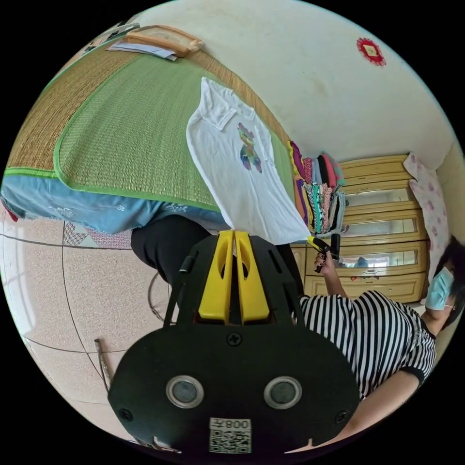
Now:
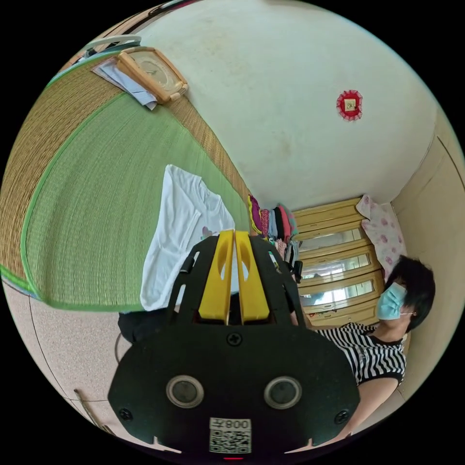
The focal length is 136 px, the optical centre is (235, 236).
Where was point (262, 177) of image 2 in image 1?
[300, 121]
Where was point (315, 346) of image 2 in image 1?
on the gripper
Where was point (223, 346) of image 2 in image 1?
on the gripper
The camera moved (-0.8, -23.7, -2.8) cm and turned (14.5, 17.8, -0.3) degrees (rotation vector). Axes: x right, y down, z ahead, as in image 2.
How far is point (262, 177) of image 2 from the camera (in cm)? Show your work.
In image 1: (300, 121)
Lens distortion: too large to triangulate
Estimated depth ≈ 168.0 cm
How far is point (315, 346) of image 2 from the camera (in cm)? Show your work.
In image 1: it moves with the camera, so can't triangulate
Estimated depth ≈ 4.1 cm
